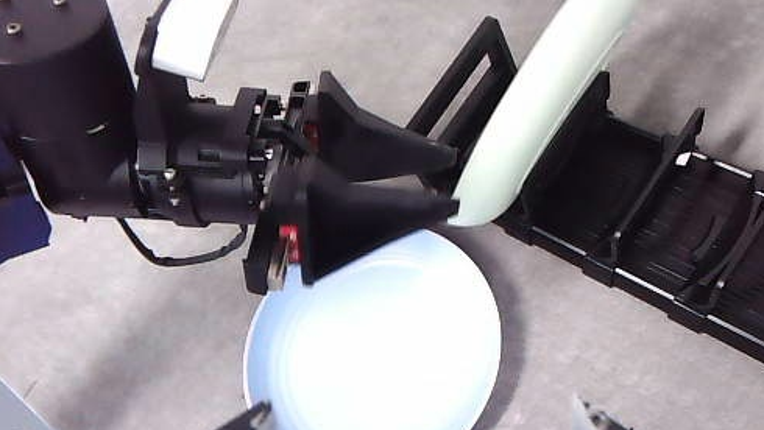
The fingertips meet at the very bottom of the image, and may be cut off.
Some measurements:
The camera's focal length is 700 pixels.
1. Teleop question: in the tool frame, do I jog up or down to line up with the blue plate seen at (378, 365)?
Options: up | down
down
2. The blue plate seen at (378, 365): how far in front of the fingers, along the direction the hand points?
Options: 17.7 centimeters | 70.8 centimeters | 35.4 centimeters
35.4 centimeters
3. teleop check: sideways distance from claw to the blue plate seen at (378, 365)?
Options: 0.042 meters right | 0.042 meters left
0.042 meters left
